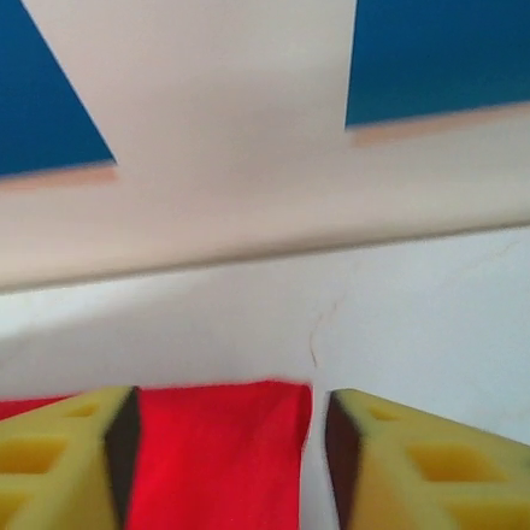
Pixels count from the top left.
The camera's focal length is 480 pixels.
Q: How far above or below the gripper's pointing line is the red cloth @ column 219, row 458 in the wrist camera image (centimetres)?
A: down: 18.2
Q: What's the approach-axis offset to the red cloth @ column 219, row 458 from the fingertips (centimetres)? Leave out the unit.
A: 13.4
